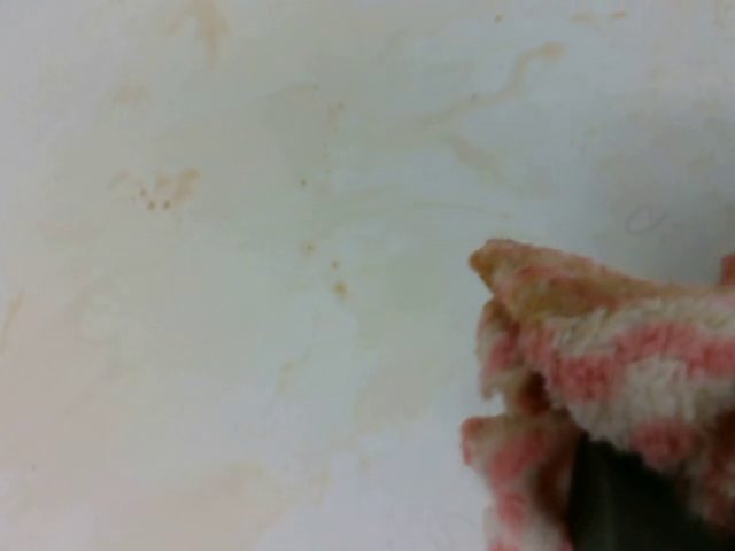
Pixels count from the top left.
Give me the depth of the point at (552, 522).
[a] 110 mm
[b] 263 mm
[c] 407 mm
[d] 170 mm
a
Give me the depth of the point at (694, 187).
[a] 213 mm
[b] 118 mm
a
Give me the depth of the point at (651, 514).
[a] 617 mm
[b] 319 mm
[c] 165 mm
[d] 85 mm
d
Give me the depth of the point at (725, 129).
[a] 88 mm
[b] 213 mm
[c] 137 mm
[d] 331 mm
b
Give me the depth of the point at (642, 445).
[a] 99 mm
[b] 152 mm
a
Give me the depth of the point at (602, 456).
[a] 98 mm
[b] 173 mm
a
